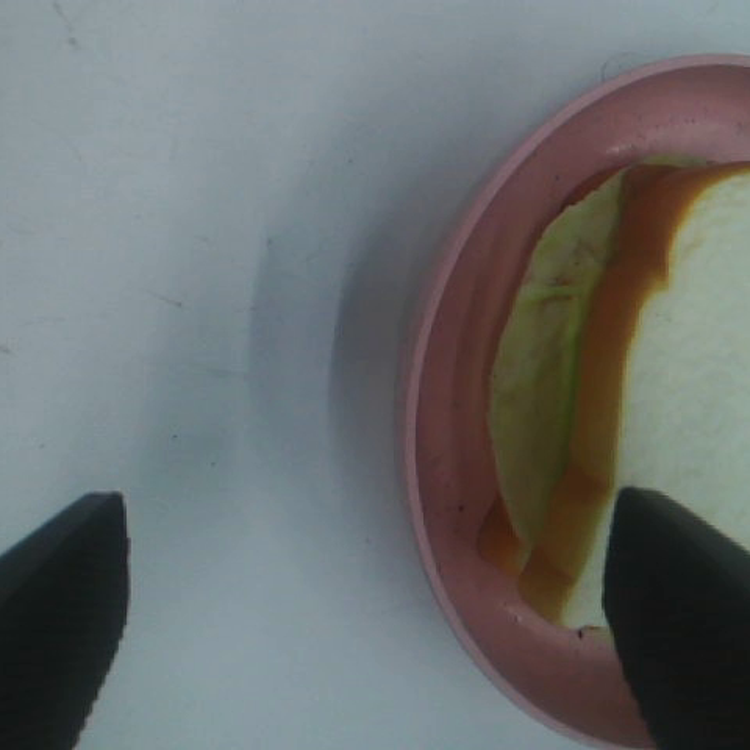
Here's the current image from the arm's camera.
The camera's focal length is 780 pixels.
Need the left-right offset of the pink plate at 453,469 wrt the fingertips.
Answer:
0.028 m to the right
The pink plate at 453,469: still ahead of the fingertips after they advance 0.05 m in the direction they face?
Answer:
yes
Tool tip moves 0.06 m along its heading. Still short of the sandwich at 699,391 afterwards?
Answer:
yes
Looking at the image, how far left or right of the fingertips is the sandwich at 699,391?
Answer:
0.089 m to the right
